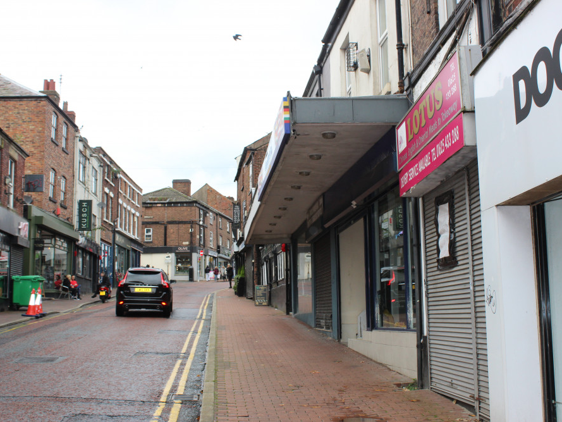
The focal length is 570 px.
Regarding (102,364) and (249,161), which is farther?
(249,161)

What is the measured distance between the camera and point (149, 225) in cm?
6746

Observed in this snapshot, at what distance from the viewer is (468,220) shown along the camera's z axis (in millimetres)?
6438

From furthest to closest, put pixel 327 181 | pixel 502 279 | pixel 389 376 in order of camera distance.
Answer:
pixel 327 181
pixel 389 376
pixel 502 279

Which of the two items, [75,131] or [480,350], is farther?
[75,131]

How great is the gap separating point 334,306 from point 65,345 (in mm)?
5960

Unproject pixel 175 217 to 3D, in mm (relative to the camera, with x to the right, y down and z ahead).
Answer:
(-12434, 746, 67396)

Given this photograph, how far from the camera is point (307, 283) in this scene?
58.7ft

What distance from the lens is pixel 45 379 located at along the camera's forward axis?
8178 millimetres

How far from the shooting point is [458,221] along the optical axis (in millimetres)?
6766

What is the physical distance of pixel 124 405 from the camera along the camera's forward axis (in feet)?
22.2

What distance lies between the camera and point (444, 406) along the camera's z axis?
6.61 m

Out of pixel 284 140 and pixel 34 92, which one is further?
pixel 34 92

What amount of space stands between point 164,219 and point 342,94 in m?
56.5

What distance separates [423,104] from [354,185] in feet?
13.4

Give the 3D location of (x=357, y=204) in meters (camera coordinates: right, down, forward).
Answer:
(1.48, -0.13, 11.05)

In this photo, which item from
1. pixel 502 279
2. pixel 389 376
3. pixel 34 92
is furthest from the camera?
pixel 34 92

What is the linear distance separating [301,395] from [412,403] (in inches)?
56.8

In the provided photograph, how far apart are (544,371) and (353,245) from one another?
26.5 ft

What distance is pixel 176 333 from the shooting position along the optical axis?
14379mm

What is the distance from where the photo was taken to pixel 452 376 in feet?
22.5

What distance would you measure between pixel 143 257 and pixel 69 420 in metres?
61.1

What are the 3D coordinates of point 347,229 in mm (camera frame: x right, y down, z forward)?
(1527, 436, 13146)
